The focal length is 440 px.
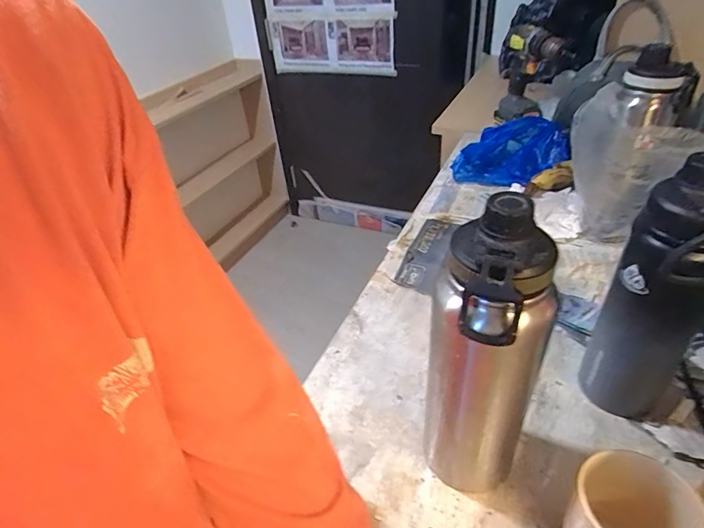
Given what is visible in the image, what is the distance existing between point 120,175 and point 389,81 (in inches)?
76.94

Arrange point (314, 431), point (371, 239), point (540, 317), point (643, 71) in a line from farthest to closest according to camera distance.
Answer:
point (371, 239) > point (643, 71) > point (314, 431) > point (540, 317)

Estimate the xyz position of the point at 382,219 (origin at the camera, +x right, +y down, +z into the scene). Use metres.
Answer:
(0.164, -0.236, 2.306)

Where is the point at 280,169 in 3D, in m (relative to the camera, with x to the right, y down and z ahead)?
(-0.412, -0.540, 2.494)

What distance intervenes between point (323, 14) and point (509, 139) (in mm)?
1238

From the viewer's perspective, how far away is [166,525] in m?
0.262

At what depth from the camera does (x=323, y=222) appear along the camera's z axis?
248.4cm

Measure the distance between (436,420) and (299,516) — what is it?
5.67 inches

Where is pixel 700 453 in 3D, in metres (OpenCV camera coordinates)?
(0.329, 0.179, 0.411)

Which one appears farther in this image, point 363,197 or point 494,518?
point 363,197

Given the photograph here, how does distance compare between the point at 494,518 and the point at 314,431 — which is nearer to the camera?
the point at 314,431

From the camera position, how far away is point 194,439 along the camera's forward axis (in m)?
0.278

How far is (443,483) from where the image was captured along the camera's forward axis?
420mm

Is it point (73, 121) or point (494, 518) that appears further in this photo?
point (494, 518)

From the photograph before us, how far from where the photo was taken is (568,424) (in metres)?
0.456

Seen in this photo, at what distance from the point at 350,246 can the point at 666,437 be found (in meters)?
2.043

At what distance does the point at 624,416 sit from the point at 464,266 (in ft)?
1.065

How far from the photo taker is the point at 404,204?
2.278 meters

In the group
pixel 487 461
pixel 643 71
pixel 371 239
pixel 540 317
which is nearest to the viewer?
pixel 540 317

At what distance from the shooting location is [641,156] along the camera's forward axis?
1.952 feet

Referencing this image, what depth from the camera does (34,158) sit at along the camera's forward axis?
175mm

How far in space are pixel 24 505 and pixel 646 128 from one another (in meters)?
0.705

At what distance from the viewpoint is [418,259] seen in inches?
26.99
